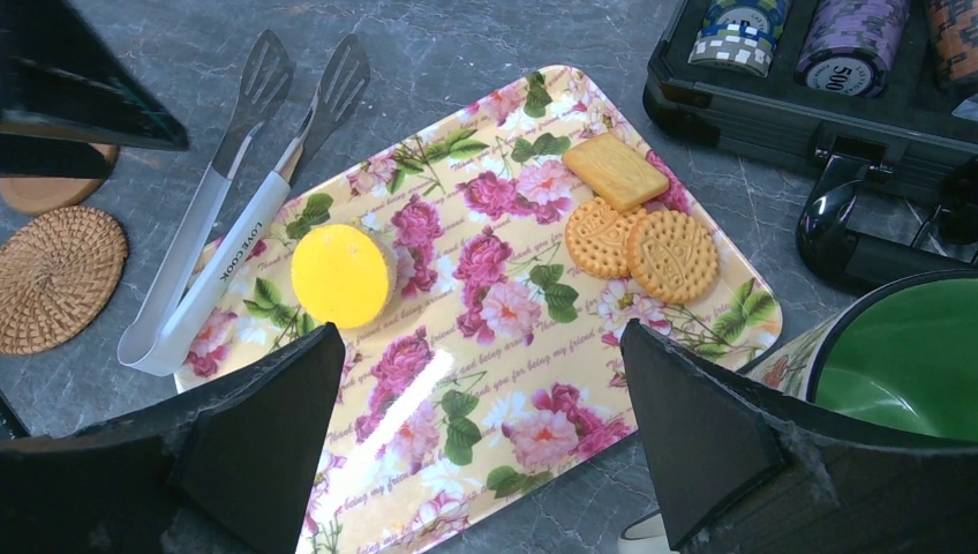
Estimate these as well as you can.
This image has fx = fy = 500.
[request] If tape were laid horizontally from the left edge of the picture, which would it reach only using more tape, the yellow biscuit at (609,166) or the green-lined mug at (881,366)?
a: the green-lined mug b: the yellow biscuit
[reply] a: the green-lined mug
[request] Would the green-lined mug at (881,366) have a bigger row number than the yellow biscuit at (609,166) in an image array where row 0 is the top?
a: no b: yes
[reply] b: yes
[request] If the gripper must move away from the yellow biscuit at (609,166), should it shift left or right in this view?
a: right b: left
[reply] b: left
